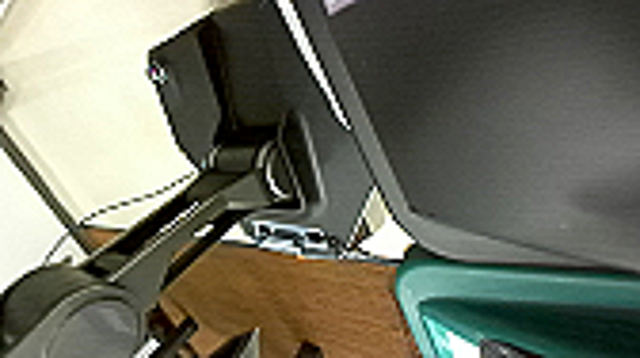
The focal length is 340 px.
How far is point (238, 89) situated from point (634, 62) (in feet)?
2.376

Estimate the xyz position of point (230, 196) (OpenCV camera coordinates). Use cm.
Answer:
(-15.5, 3.0, 60.1)

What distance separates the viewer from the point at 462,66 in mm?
122

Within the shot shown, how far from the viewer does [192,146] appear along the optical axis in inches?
35.27

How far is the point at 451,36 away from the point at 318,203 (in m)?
0.605

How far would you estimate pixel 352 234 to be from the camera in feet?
2.297

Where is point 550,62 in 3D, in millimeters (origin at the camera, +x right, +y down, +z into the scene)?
(73, -37, 109)

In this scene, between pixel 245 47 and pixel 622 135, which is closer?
pixel 622 135

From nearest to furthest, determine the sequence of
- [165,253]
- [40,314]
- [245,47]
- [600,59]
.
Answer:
[600,59]
[40,314]
[165,253]
[245,47]

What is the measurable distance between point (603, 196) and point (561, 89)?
85 mm

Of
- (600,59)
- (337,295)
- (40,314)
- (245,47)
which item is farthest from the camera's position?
(337,295)

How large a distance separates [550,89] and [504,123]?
18mm

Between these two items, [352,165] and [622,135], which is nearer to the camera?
[622,135]

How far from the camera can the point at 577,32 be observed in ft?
0.468

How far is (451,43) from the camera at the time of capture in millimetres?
120

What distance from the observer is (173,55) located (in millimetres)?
787

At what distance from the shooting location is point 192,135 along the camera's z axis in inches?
34.40

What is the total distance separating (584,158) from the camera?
0.147 metres

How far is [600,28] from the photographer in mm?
157

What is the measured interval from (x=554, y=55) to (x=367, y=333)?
4.965 ft

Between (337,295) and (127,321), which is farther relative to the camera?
(337,295)

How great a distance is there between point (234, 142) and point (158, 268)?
298 mm

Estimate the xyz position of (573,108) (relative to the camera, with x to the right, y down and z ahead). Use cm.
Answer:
(9.5, -2.6, 12.9)
